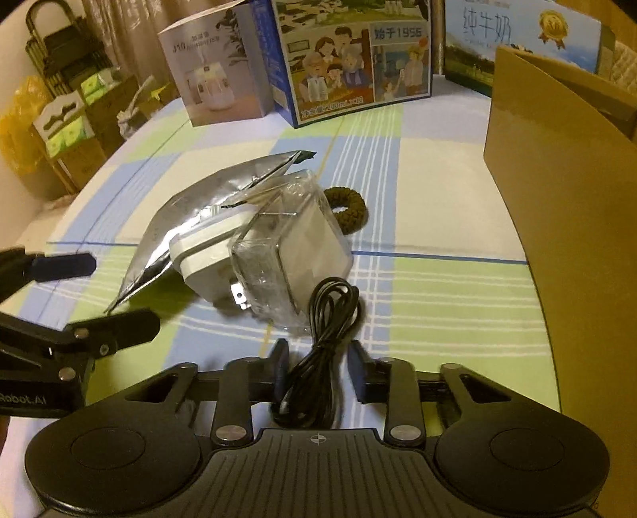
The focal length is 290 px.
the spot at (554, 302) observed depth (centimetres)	14.6
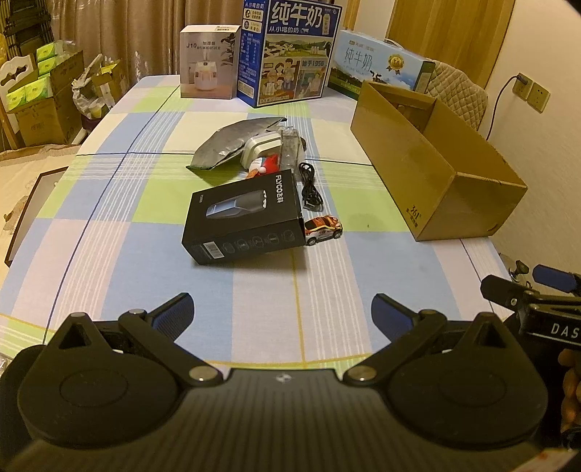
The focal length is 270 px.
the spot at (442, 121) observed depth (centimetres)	53.6
